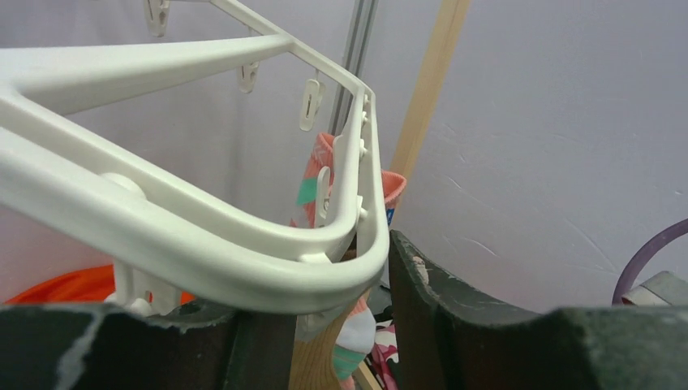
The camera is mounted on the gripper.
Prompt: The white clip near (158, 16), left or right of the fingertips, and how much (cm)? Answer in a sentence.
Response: To be in line with the white clip near (158, 16), the fingertips should slide 16.3cm to the left.

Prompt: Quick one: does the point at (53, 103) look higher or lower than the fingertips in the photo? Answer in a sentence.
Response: In the photo, the point at (53, 103) appears higher than the fingertips.

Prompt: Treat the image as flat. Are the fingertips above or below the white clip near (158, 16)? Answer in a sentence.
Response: The fingertips appear below the white clip near (158, 16) in the image.

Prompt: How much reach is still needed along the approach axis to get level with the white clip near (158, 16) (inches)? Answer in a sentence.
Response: The gripper's remaining advance to be level with the white clip near (158, 16) is 9.2in.

